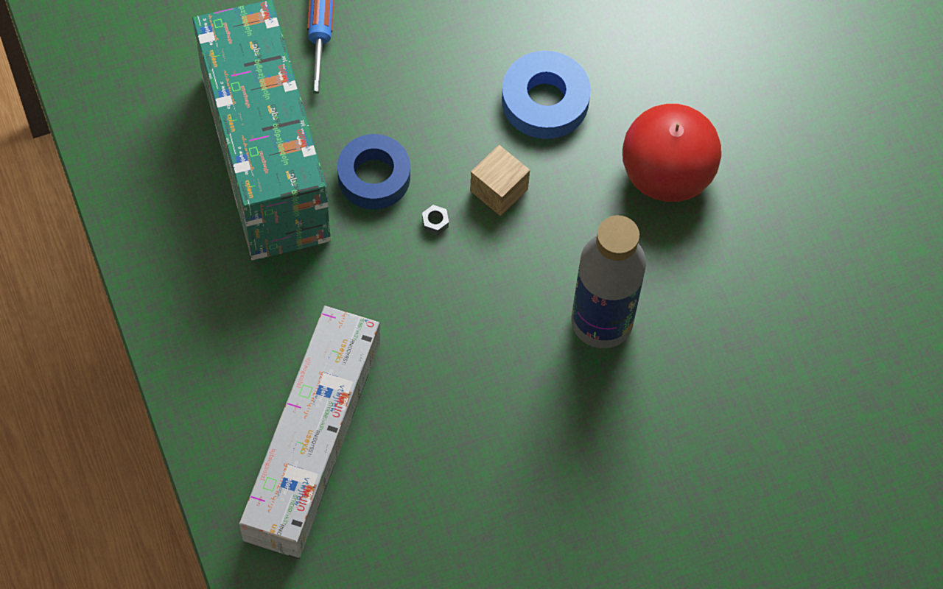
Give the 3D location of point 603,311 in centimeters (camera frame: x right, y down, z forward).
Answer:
(9.8, 1.3, 164.3)

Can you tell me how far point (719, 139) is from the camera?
1726 millimetres

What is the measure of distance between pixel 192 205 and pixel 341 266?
0.130 meters

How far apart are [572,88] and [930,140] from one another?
0.960 ft

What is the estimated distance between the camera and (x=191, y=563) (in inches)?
89.87

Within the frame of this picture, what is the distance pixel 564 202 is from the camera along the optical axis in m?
1.756

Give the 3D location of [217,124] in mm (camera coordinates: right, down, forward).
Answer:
(-199, -133, 1729)

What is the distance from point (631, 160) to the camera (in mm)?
1717

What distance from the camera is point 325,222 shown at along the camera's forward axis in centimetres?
170.4

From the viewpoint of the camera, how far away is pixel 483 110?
70.48 inches

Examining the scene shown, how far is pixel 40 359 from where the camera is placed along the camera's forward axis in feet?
7.793

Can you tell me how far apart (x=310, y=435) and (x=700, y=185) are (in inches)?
14.32

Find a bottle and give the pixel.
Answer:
[608,284]

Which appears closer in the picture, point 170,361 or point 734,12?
point 170,361

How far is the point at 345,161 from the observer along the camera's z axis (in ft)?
5.727

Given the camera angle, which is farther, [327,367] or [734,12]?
[734,12]

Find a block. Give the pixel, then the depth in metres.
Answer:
(499, 180), 1.726 metres

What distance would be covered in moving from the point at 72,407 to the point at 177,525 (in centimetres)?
17.7

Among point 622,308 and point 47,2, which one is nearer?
point 622,308
